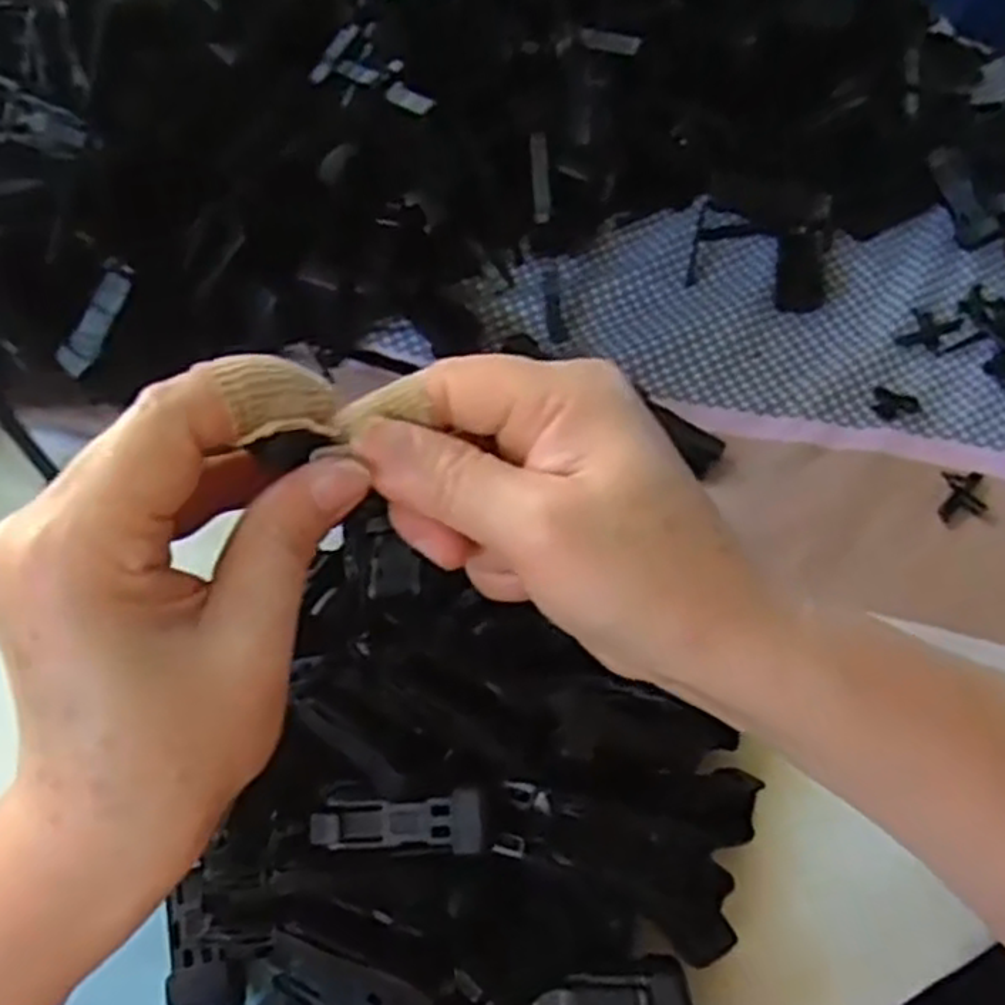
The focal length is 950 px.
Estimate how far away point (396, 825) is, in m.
0.242
